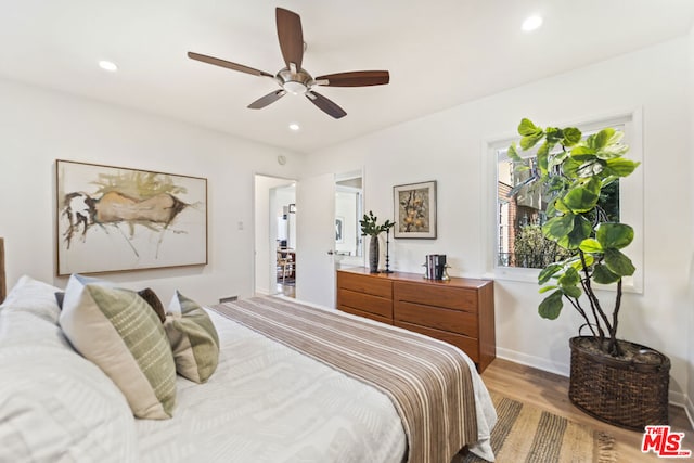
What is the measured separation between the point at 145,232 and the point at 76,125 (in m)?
1.17

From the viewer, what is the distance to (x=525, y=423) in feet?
6.06

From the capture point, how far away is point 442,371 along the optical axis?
52.6 inches

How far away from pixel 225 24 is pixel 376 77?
103 cm

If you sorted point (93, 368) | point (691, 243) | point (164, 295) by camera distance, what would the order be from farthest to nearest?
point (164, 295), point (691, 243), point (93, 368)

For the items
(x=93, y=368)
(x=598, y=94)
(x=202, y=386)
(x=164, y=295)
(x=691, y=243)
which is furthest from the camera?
(x=164, y=295)

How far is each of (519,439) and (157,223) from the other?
3.72 meters

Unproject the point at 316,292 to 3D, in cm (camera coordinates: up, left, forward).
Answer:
(-94, 48, 441)

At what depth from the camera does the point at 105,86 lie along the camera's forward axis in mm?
2574

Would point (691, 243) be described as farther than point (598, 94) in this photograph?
No

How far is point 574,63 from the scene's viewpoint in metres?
2.29

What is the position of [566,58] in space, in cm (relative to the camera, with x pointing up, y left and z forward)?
(135, -171, 221)

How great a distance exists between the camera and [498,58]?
7.22 ft

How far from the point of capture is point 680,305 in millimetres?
2014

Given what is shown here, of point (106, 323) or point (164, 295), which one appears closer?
point (106, 323)

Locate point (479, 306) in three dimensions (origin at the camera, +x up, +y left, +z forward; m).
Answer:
(-0.65, -1.15, 2.46)

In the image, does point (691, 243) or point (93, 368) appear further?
point (691, 243)

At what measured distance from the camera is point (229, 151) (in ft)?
12.5

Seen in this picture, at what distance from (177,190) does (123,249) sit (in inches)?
32.9

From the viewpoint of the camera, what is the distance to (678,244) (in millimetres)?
2002

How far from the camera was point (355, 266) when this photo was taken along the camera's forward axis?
4211 millimetres

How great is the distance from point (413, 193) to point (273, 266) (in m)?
3.46

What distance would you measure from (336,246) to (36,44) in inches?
137
